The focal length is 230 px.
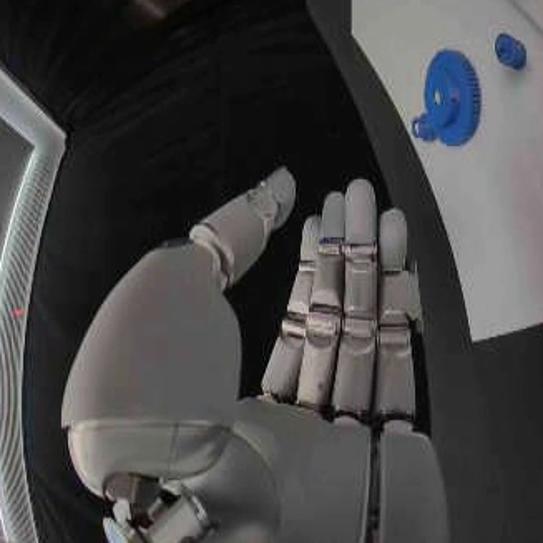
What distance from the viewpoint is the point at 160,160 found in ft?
2.551

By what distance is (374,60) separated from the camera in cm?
23.8

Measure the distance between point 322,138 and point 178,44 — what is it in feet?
2.949

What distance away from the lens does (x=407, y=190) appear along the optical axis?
27.9cm

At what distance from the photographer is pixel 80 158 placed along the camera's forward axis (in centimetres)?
97.7

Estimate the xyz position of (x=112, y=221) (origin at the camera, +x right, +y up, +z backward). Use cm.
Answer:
(-65.2, 16.6, -77.5)

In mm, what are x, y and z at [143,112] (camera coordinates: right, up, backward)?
(-614, 632, -887)

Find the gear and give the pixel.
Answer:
(447,90)

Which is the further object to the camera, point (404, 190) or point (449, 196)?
point (404, 190)

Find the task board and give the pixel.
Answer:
[513,203]

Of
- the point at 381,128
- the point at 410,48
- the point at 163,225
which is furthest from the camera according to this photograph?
the point at 163,225

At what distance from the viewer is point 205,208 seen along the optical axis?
26.55 inches

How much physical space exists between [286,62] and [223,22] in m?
0.436

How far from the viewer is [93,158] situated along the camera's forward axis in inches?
36.58

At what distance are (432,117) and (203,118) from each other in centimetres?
82.2

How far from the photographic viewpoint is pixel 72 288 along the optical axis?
756mm

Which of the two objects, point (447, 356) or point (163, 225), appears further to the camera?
point (163, 225)

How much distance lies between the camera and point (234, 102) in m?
0.726

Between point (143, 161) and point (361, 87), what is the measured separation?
0.842 m
